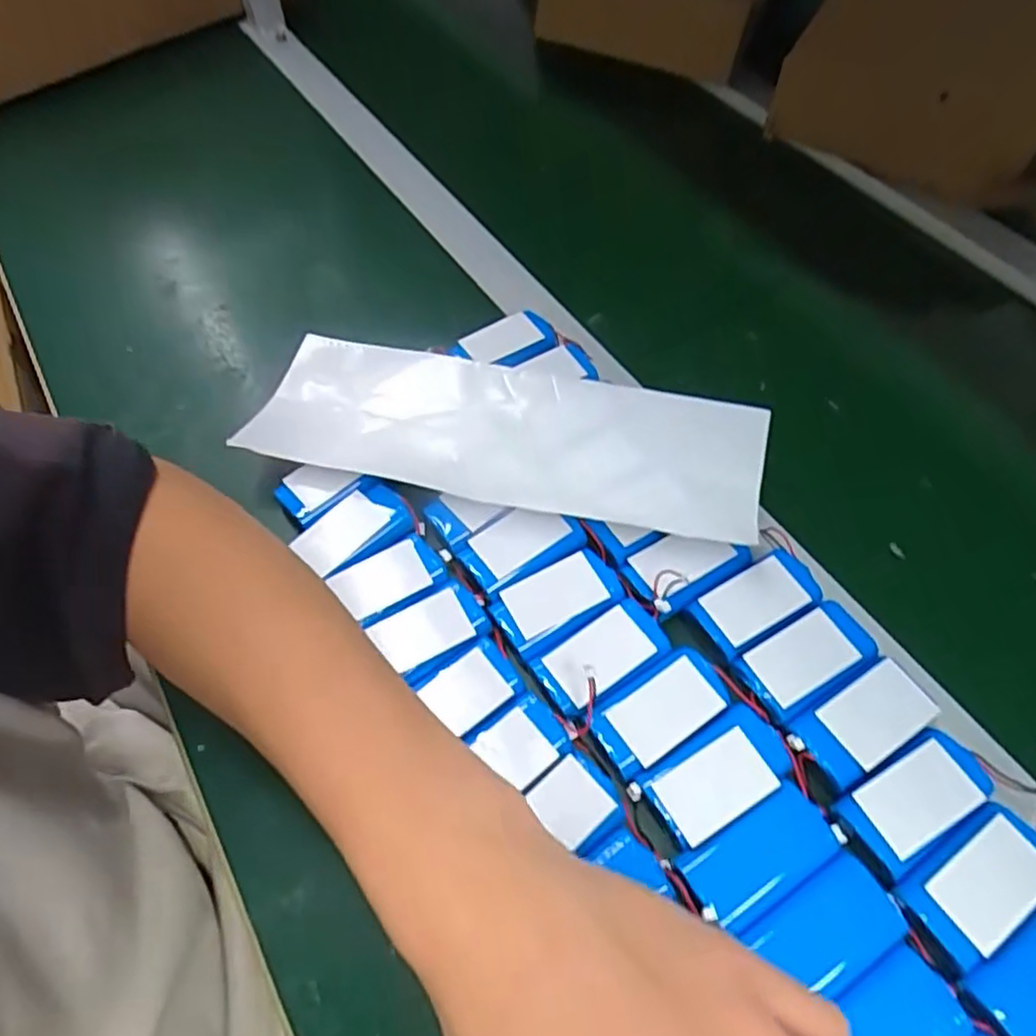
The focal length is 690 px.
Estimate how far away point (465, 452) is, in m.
0.41
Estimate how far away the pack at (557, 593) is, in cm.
36.1
